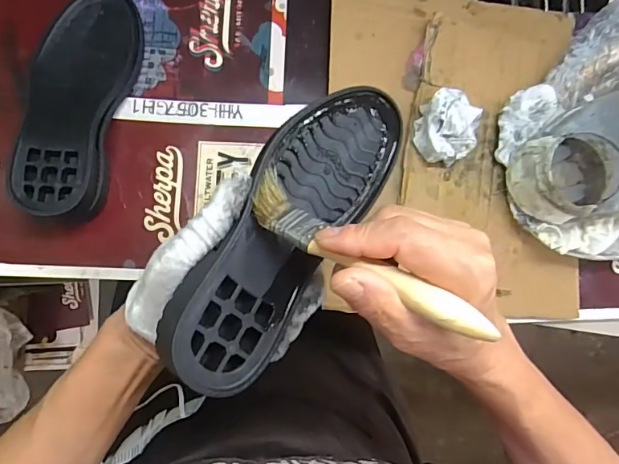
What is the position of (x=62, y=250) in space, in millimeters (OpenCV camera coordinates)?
(-221, 17, 403)

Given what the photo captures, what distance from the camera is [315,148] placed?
11.23 inches

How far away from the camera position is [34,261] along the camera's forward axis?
402mm

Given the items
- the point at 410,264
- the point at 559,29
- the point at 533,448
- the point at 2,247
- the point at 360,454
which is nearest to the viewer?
the point at 410,264

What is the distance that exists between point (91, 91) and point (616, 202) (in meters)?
0.47

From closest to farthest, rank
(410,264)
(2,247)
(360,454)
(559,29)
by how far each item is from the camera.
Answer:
(410,264) < (360,454) < (2,247) < (559,29)

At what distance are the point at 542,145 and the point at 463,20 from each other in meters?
0.16

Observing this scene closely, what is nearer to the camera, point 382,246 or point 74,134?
point 382,246

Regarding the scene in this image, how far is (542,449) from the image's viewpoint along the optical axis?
276mm

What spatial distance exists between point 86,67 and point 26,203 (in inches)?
5.28

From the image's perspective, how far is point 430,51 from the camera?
0.43 m

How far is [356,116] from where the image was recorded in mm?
299

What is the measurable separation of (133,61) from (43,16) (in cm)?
10.2

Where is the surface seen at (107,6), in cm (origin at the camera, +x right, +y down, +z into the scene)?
(-18.5, -20.7, 41.3)

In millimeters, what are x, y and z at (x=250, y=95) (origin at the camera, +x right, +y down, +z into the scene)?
(-57, -131, 432)

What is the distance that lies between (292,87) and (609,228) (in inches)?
13.14

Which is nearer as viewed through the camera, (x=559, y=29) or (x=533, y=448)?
(x=533, y=448)

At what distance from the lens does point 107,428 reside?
287 mm

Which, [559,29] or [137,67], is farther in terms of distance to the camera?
[559,29]

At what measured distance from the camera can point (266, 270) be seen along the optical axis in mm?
256

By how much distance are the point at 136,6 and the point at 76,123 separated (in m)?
0.14

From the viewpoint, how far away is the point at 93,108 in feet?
1.26

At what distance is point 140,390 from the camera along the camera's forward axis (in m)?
0.30
